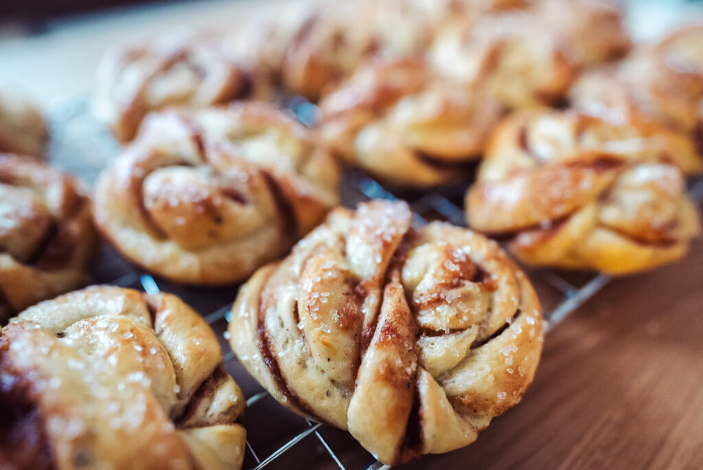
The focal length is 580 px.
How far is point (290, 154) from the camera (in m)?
0.257
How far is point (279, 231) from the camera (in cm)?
23.5
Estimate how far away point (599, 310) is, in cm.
24.2
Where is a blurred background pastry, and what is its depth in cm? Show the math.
Location: (407, 122)
Opposite edges: (321, 113), (489, 132)
Apparent span = √((489 - 321)² + (132 - 113)²) = 169 px
True span ≈ 8.1 cm
Depth = focal length · true span / apparent span = 580 · 8.1 / 169 = 27.8 cm
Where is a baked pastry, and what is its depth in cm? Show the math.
Location: (391, 331)
Opposite edges: (233, 310), (539, 350)
Apparent span = √((539 - 233)² + (350 - 310)²) = 309 px
True span ≈ 9.7 cm
Depth = focal length · true span / apparent span = 580 · 9.7 / 309 = 18.2 cm
